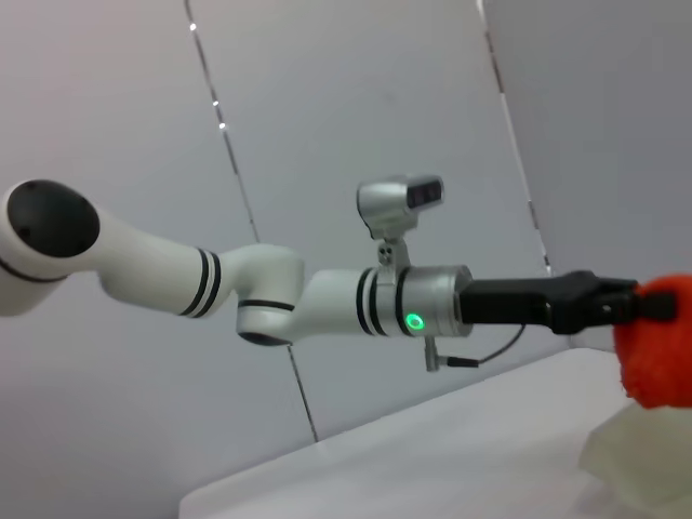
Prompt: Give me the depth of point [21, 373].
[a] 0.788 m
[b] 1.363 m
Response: a

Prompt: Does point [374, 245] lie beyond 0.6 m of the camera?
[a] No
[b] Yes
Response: b

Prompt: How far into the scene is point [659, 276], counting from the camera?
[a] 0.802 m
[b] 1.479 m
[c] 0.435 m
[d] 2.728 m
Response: a

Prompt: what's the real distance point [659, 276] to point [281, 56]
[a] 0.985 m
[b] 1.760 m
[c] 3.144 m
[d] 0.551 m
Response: d

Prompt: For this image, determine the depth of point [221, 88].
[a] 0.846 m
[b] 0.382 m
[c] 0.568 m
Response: a

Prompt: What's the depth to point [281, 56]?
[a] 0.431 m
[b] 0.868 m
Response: b

